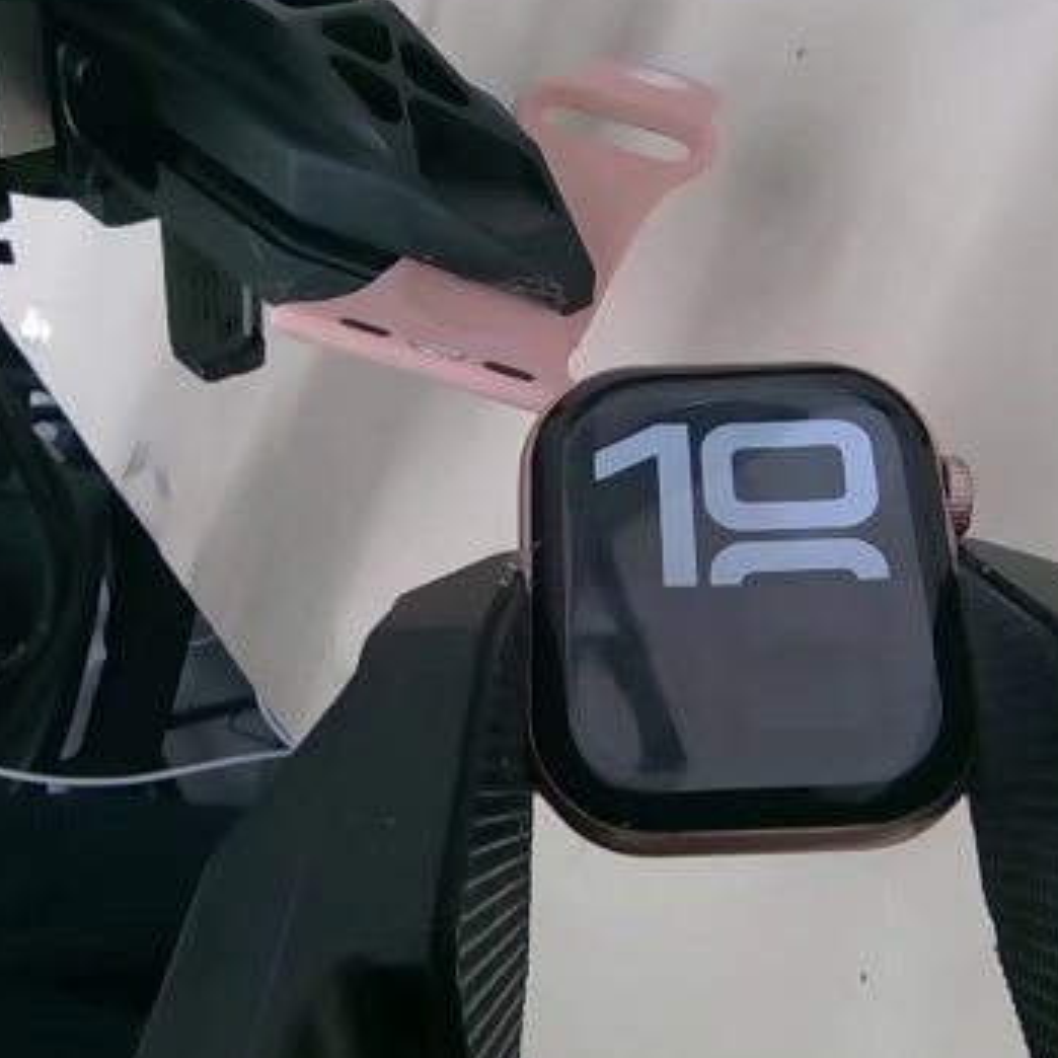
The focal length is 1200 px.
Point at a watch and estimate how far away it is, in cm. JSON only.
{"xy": [752, 685], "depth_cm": 9.0}
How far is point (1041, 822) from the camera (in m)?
0.077
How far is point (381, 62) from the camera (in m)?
0.128
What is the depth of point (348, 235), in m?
0.122
